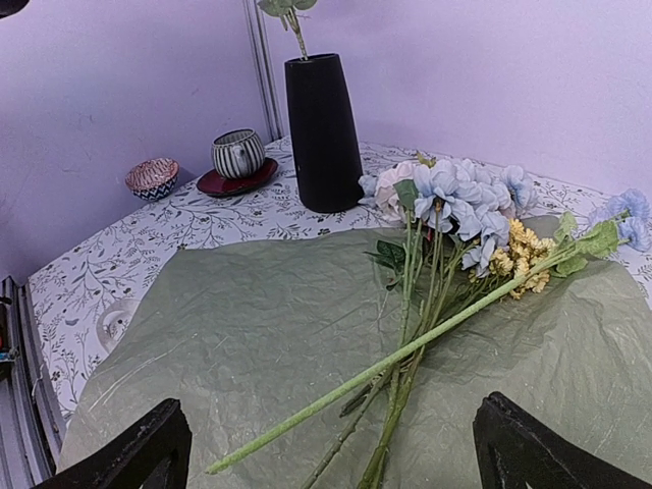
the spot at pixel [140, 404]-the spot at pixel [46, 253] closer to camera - The spot at pixel [140, 404].
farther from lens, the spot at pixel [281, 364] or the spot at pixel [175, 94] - The spot at pixel [175, 94].
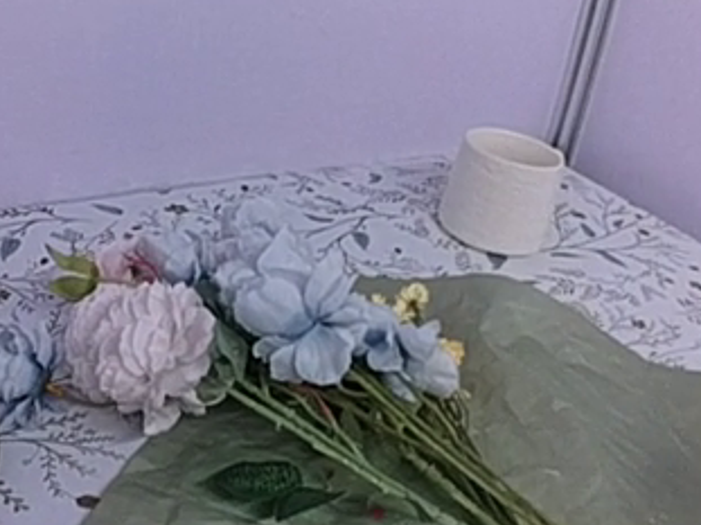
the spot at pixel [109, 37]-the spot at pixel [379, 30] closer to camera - The spot at pixel [109, 37].
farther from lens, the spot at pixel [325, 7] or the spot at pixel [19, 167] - The spot at pixel [325, 7].
